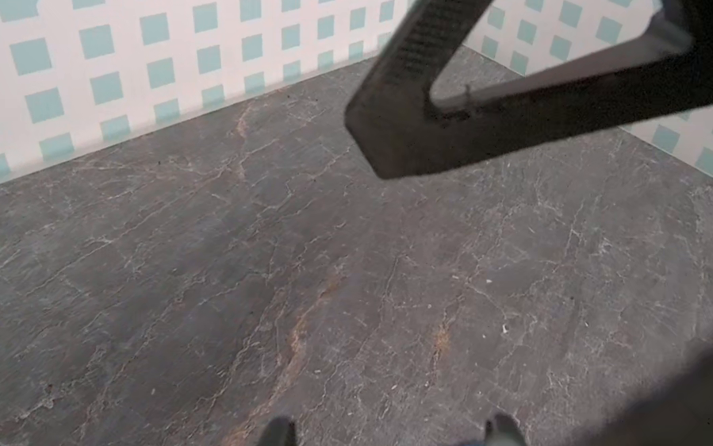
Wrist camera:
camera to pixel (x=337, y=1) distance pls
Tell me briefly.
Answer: Maybe 72.3 cm.
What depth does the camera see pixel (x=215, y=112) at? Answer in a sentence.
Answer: It's roughly 62.4 cm from the lens.
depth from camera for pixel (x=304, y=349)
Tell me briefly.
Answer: 41.6 cm, roughly.
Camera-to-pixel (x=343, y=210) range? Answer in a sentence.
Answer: The depth is 52.4 cm.
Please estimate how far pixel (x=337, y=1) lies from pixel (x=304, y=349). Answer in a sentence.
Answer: My estimate is 48.9 cm.
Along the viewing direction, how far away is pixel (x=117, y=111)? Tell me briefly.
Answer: 59.6 cm or so.
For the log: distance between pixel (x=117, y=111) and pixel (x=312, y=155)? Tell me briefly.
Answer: Roughly 22.4 cm in a straight line.
